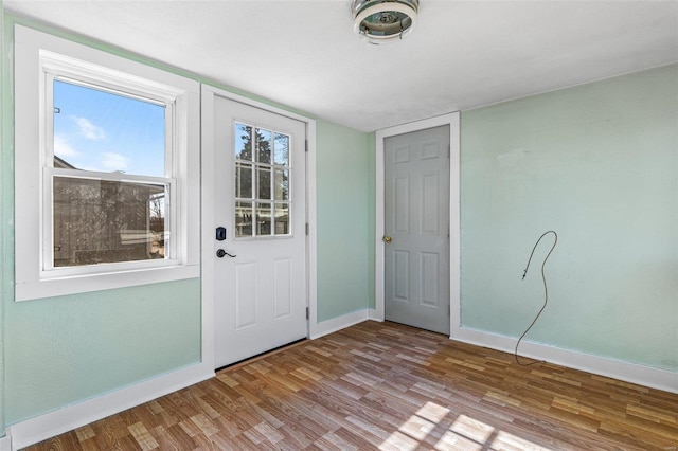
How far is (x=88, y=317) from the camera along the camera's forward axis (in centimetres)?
201

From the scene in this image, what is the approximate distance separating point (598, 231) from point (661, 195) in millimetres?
444

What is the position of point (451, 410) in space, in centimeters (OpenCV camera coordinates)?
(72, 118, 210)

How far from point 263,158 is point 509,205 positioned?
2.31 metres

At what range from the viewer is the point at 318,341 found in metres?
3.32

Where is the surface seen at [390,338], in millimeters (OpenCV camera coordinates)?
(531, 1167, 3393)

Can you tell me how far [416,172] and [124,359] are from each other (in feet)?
10.2

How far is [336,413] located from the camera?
2.08 metres

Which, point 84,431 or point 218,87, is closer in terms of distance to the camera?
point 84,431

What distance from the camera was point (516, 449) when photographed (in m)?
1.74

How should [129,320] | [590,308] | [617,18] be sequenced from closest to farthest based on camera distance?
[617,18] < [129,320] < [590,308]

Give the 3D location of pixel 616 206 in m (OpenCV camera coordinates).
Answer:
(2.12, -0.14, 2.51)

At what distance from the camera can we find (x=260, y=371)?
2.67 metres

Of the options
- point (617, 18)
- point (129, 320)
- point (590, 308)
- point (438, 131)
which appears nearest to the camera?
point (617, 18)

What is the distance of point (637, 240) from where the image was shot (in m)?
2.44

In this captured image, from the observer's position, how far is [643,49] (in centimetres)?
213

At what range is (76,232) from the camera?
2.03 m

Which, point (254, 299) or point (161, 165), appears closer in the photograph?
point (161, 165)

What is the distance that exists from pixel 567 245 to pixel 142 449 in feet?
10.7

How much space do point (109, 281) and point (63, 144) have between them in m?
0.88

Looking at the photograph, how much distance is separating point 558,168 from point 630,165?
1.49 ft

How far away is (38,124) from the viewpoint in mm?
1839

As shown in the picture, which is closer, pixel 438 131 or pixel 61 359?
pixel 61 359
